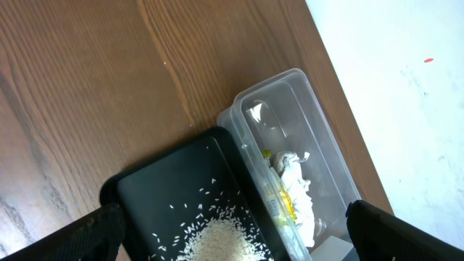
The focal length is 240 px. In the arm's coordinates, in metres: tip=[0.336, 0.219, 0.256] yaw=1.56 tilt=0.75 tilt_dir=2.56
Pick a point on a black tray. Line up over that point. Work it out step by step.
Black tray: at (163, 183)
Going straight down, the gripper lands at: (146, 180)
Error right in the image ~ 0.023 m
Error up in the image ~ -0.005 m
Image right, in the arm's axes = (cos(yaw), sin(yaw)) = (cos(1.56), sin(1.56)) = (0.011, 1.000)
Image up, in the arm's axes = (-sin(yaw), cos(yaw)) = (-1.000, 0.011)
Move = error right * image right + error up * image up = 0.023 * (0.011, 1.000) + (-0.005) * (-1.000, 0.011) = (0.005, 0.023) m
Goal = tip + move = (0.336, 0.219) + (0.005, 0.023) = (0.341, 0.242) m
Length of the move = sqrt(0.005**2 + 0.023**2) = 0.024 m
Lined up before moving (within 0.02 m)? 0.024 >= 0.02, so no
